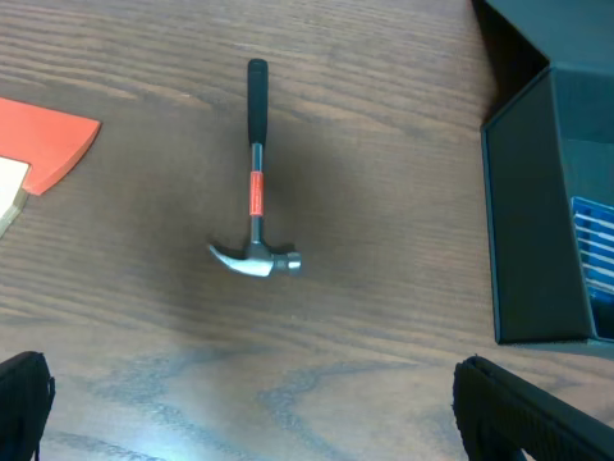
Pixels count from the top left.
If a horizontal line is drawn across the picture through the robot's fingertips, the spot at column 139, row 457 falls below it.
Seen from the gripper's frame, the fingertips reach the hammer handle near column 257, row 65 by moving 3 mm right, 43 mm up and 302 mm forward.
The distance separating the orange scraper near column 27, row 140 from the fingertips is 292 mm.
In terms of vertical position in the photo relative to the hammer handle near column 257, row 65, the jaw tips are further down.
